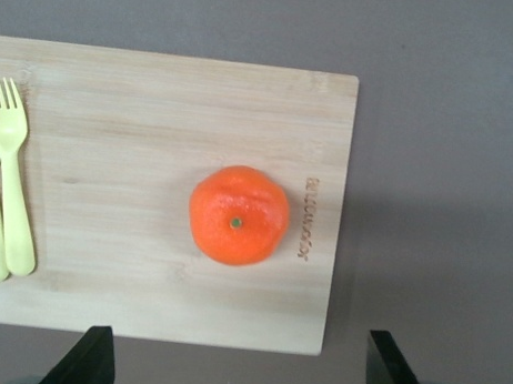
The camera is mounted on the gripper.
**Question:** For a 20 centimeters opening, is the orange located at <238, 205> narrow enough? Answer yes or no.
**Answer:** yes

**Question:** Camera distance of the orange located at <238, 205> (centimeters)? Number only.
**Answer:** 30.0

